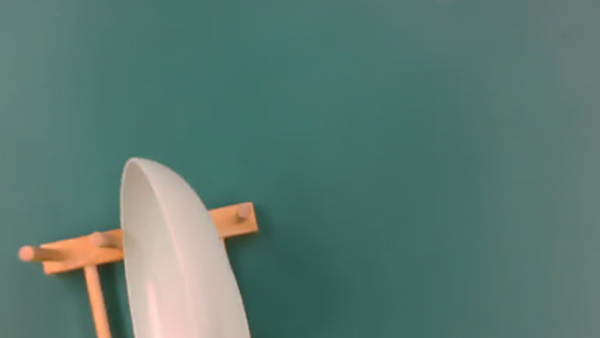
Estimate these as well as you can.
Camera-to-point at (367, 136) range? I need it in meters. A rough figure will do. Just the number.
0.55
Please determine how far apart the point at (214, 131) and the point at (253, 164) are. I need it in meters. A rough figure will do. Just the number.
0.04
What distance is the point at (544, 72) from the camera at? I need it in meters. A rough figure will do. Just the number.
0.57
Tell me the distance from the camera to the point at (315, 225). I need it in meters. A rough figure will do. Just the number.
0.53
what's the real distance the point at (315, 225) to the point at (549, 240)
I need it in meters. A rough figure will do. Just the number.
0.18
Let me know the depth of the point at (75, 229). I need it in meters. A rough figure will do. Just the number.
0.51
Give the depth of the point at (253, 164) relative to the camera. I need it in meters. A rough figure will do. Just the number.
0.53
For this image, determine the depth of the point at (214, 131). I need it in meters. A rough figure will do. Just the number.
0.54
